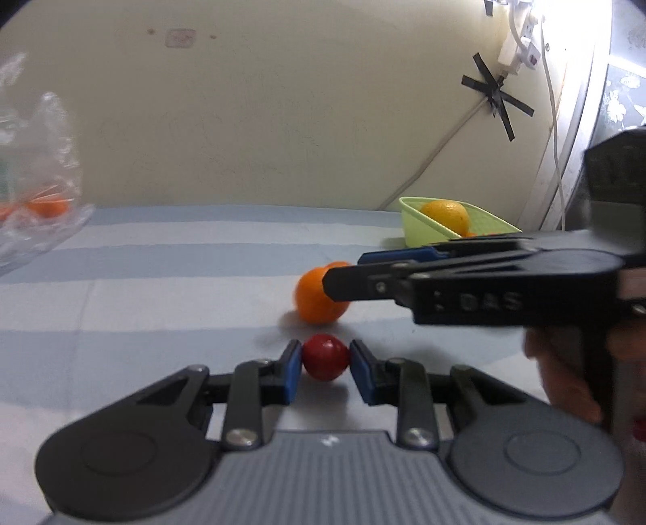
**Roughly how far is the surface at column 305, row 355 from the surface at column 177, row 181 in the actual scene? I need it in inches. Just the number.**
12.3

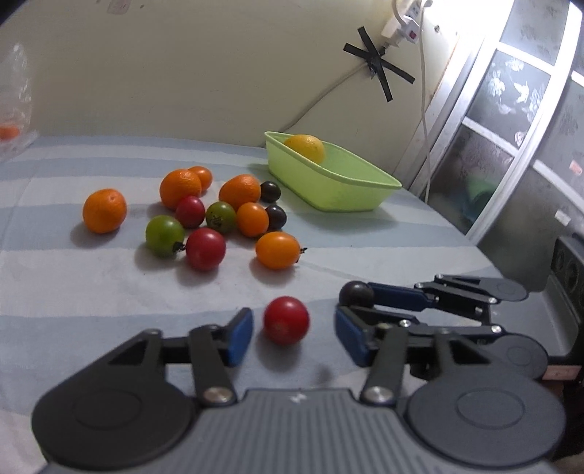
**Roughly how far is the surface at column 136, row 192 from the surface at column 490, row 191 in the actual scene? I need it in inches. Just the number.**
29.4

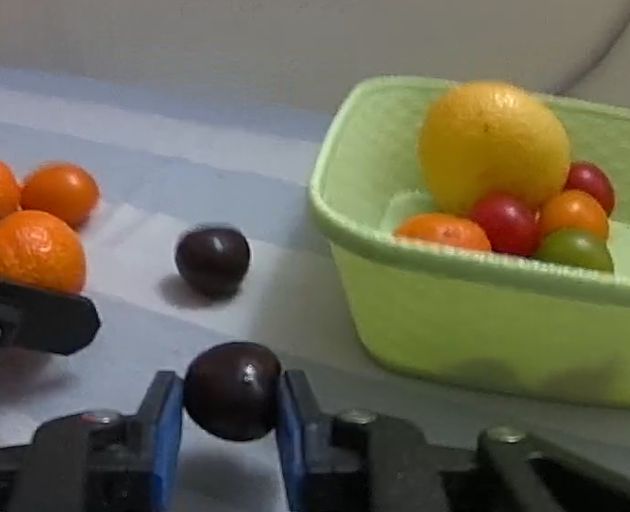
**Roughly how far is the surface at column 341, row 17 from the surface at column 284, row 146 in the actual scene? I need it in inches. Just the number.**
4.2

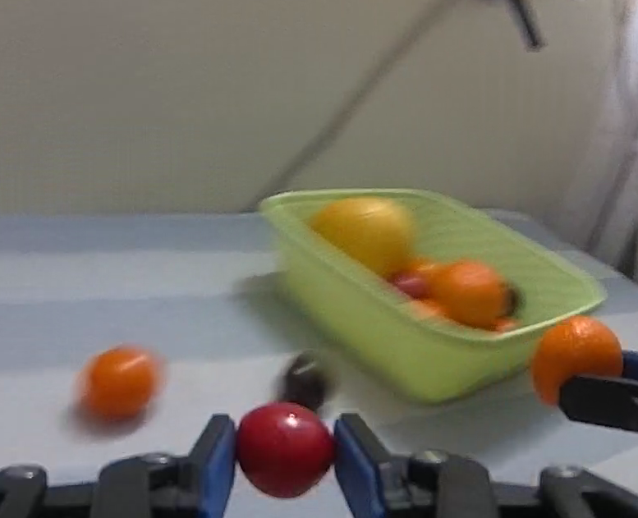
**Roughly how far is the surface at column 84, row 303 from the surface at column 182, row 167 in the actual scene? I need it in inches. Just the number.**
6.8

